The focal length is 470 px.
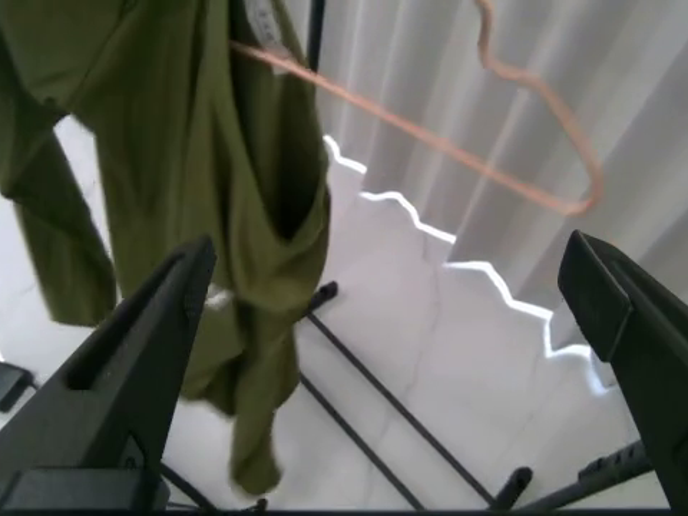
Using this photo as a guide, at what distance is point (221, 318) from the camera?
49.1 cm

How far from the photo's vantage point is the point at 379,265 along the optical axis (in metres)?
1.511

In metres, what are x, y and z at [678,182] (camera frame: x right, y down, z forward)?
(0.718, -0.162, 0.967)

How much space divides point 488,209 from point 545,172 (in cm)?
22.0

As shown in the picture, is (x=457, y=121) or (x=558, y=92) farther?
(x=457, y=121)

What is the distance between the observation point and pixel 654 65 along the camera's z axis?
90.3cm

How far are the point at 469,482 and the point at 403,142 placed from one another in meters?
1.019

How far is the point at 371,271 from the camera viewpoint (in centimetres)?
149.0

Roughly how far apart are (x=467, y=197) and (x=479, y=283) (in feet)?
0.952

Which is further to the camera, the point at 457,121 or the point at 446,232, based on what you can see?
the point at 446,232

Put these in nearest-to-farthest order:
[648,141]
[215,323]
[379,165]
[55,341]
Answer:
[215,323], [648,141], [55,341], [379,165]

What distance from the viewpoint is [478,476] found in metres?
1.130

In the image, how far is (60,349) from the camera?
1.188 m

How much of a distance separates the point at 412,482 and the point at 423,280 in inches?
24.28

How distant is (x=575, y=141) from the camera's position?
1079mm

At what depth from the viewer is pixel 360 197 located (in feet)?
5.576

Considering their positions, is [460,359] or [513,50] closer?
[513,50]

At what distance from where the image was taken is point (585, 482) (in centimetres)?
68.4

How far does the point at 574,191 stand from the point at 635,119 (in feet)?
0.734

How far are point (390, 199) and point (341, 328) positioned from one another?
578 mm

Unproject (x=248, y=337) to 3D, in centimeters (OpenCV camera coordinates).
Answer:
(-10.8, 9.1, 52.9)

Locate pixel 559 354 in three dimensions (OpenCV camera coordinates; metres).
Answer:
(0.651, 0.292, 1.377)

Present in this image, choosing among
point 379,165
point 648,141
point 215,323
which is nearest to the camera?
point 215,323
